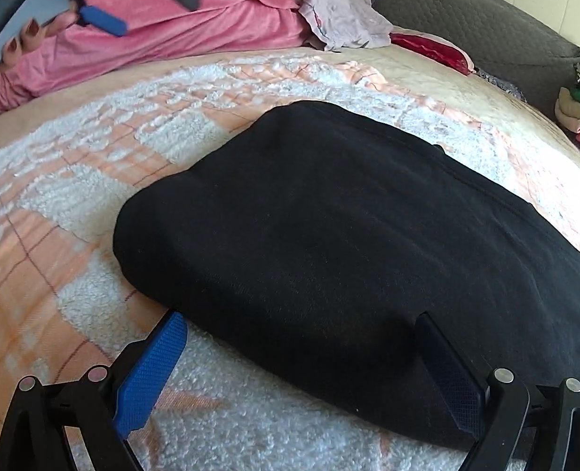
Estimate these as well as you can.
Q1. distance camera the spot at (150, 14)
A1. 34.9 cm

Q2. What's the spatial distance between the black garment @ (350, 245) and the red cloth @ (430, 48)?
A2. 149.1 cm

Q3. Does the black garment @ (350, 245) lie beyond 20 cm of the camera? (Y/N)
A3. N

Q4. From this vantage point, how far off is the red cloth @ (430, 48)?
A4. 108.9 cm

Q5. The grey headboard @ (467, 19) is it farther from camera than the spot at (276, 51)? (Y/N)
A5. Y

